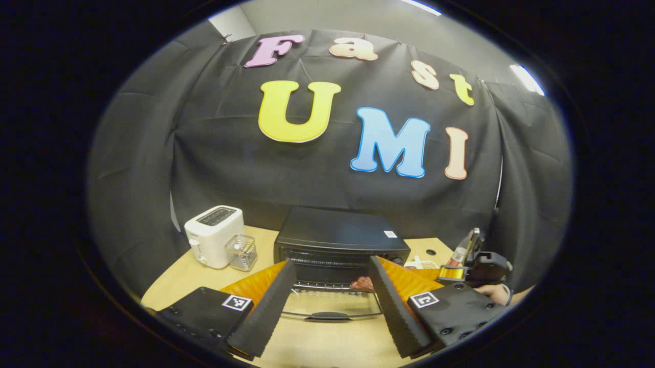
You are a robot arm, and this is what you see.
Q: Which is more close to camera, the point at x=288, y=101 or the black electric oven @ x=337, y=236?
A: the black electric oven @ x=337, y=236
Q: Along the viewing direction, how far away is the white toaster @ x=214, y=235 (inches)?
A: approx. 14.6 inches
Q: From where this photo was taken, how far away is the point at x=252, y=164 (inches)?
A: approx. 25.6 inches
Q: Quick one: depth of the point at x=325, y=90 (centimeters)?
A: approx. 59.2 centimeters
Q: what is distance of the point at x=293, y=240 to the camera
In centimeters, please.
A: approx. 36.5 centimeters
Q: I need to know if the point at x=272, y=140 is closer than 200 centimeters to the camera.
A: yes
